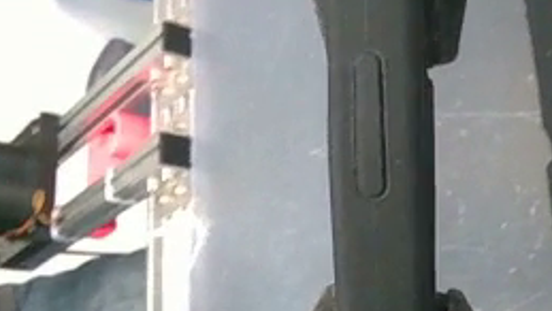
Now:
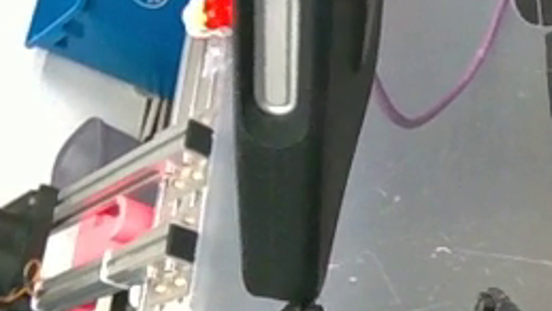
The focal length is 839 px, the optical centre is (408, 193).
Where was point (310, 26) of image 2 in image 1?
moved
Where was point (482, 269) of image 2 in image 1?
[459, 131]
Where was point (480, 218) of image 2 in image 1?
[452, 77]
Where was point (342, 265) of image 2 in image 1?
[324, 149]
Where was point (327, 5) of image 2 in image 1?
moved
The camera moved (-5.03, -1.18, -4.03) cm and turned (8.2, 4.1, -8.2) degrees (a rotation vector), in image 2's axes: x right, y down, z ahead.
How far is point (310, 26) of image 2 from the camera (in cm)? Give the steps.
Same point in image 1: it moved, so can't triangulate
Depth ≈ 9.4 cm
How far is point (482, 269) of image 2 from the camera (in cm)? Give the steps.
Same point in image 1: (459, 131)
Lens distortion: small
With the camera's turn undone = (459, 131) rotated by (-8.2, -4.1, 8.2) degrees = (399, 255)
Shift in x = 399 - 482 = -83 px
Pixels from centre = 399 - 408 = -9 px
Depth = (focal length * move right - pixels from centre * move ahead) / shift = (839 * (-5.03) - (-9) * (-4.03)) / (-83) = (-4220.17 - 36.27) / (-83) = -4256.44 / (-83) = 51.3 cm
